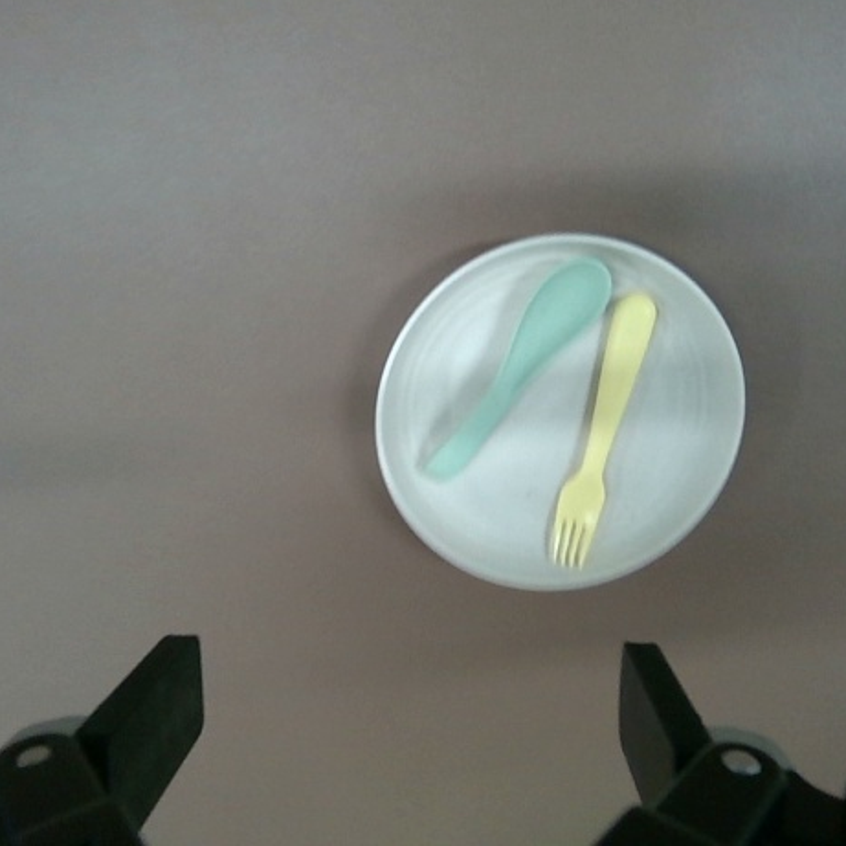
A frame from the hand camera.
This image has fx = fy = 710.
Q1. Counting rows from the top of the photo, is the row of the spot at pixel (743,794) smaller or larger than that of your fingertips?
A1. Larger.

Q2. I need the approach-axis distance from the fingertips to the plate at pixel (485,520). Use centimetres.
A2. ~25.2 centimetres.

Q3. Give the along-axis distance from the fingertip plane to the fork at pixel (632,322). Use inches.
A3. ~8.9 inches.

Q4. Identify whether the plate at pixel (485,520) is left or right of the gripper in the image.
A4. Right.

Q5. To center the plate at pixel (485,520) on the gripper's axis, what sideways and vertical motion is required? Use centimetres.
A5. Right 2.6 centimetres, down 2.2 centimetres.

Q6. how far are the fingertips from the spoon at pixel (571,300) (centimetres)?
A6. ~24.4 centimetres.

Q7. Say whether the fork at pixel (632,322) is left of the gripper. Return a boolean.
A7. False

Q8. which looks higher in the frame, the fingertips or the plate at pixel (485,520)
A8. The plate at pixel (485,520).

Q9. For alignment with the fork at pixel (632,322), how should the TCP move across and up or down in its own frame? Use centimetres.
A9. Right 10.3 centimetres, up 9.2 centimetres.

